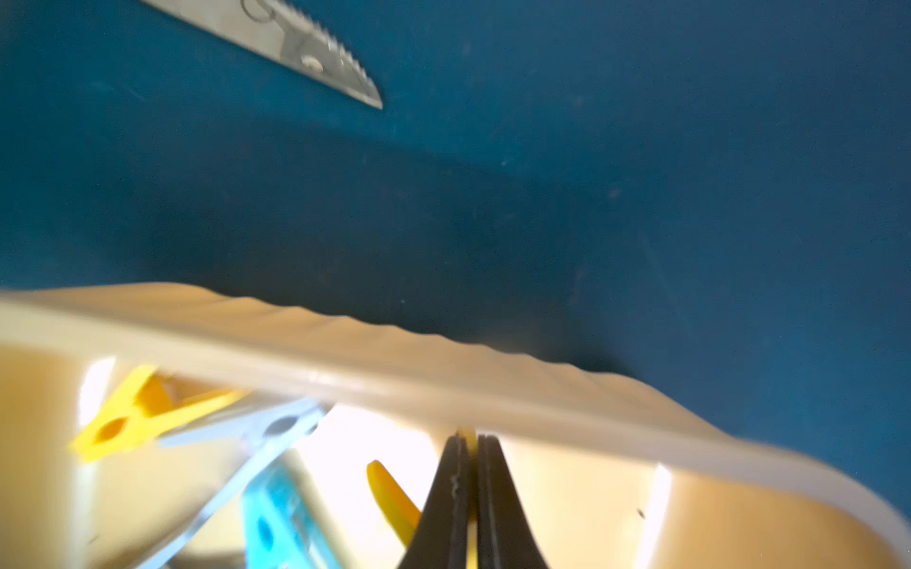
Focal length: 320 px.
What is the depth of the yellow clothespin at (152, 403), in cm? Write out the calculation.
True span ≈ 2.1 cm
Opposite edges: (135, 367), (165, 431)
Span in the image = √((165 − 135)² + (431 − 367)²) = 71 px
Depth = focal length × true span / span in the image = 320 × 2.1 / 71 = 9.5 cm
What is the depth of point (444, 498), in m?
0.07
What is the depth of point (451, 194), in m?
0.12
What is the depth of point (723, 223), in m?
0.12
